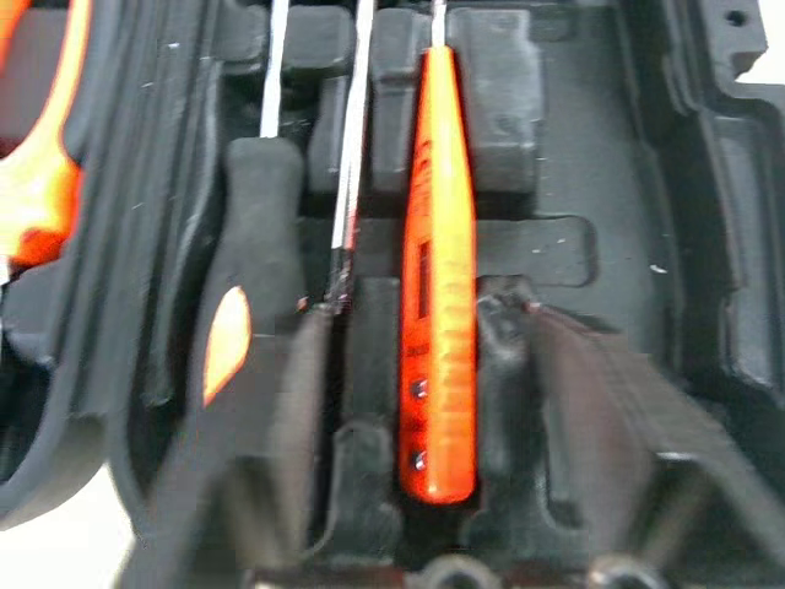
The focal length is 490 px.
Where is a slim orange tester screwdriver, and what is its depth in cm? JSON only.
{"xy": [438, 282], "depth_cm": 10.3}
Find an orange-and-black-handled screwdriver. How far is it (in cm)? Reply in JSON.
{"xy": [253, 296], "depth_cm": 10.4}
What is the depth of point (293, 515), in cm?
7.5
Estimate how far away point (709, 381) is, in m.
0.107
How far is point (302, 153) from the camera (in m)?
0.123
